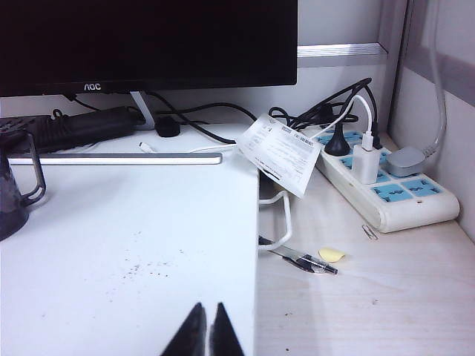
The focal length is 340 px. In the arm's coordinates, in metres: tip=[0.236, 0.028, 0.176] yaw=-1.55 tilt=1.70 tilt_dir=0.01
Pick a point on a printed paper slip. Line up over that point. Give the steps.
Printed paper slip: at (280, 153)
Where the gripper would land: below the picture
Error right in the picture ≈ 0.047 m
Error up in the picture ≈ 0.345 m
Picture right, in the arm's axes = (cos(yaw), sin(yaw)) = (cos(-1.55), sin(-1.55)) = (0.021, -1.000)
Picture up, in the arm's axes = (-sin(yaw), cos(yaw)) = (1.000, 0.021)
Move = error right × picture right + error up × picture up = 0.047 × (0.021, -1.000) + 0.345 × (1.000, 0.021) = (0.346, -0.040) m
Goal = tip + move = (0.236, 0.028) + (0.346, -0.040) = (0.582, -0.012) m
Distance to move = √(0.346² + (-0.040)²) = 0.348 m
Lined up before the move (within 0.02 m)? 0.348 ≥ 0.02, so no
